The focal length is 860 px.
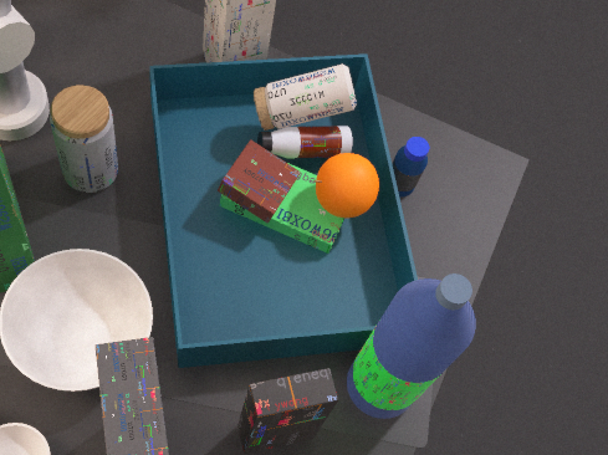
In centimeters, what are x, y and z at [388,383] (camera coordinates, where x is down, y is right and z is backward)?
(17.1, 9.3, -93.8)

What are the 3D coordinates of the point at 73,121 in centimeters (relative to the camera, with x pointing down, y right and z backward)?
(-12.7, -27.4, -101.3)

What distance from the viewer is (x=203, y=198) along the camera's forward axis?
3.777 feet

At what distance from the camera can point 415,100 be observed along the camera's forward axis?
2250mm

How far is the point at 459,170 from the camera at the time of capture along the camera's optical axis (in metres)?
1.23

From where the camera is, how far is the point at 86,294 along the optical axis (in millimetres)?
1060

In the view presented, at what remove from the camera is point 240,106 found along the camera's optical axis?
4.022 ft

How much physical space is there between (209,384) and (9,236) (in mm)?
298

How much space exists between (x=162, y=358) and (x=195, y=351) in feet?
0.24

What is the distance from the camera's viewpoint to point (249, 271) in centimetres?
111.2

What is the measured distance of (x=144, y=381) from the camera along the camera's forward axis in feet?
2.47

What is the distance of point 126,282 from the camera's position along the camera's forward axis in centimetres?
104.3

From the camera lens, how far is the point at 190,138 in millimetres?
1191

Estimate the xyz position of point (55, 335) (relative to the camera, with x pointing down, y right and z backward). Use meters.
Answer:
(0.132, -0.307, -1.035)
